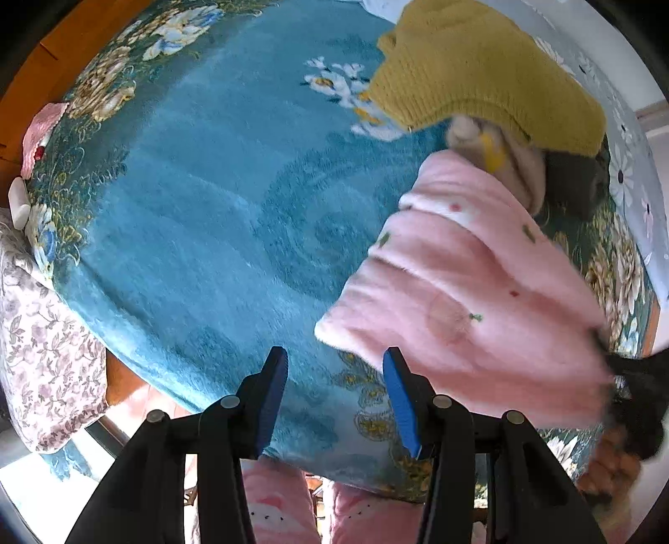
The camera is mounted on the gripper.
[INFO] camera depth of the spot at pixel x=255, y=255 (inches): 11
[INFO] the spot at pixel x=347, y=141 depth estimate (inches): 11
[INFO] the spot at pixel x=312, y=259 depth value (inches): 11
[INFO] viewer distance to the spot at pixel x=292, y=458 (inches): 11
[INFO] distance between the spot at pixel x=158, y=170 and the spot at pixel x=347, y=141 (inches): 10
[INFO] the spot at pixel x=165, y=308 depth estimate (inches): 10
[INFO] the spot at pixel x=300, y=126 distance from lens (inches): 11
